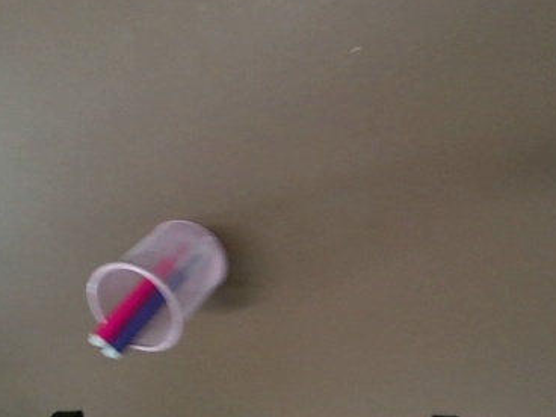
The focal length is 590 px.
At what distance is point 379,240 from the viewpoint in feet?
1.665

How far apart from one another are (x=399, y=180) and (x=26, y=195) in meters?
0.403

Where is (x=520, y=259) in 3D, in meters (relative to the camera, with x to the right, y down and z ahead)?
(0.198, 0.041, 0.468)

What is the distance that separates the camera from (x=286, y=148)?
50.6cm

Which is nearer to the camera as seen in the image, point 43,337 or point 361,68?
point 361,68

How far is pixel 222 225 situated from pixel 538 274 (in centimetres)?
28.3

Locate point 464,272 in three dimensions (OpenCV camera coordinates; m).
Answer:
(0.159, 0.055, 0.490)

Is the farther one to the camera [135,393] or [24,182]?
[135,393]

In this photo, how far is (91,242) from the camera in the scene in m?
0.631

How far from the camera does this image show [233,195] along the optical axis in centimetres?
54.3

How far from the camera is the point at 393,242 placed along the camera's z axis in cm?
50.3

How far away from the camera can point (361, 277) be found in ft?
1.734

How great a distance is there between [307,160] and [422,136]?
100mm

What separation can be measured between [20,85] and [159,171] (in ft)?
0.540

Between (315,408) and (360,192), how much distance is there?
0.254 meters

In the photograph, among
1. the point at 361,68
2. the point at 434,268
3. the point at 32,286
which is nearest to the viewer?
the point at 361,68

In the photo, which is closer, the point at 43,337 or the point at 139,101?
the point at 139,101

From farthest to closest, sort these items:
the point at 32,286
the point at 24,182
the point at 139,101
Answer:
1. the point at 32,286
2. the point at 24,182
3. the point at 139,101

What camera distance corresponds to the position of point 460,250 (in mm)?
484

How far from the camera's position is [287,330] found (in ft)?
1.911

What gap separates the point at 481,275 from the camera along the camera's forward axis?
1.596 feet

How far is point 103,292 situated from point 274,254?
15.8 centimetres

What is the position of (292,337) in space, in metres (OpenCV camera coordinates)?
(0.015, 0.129, 0.584)
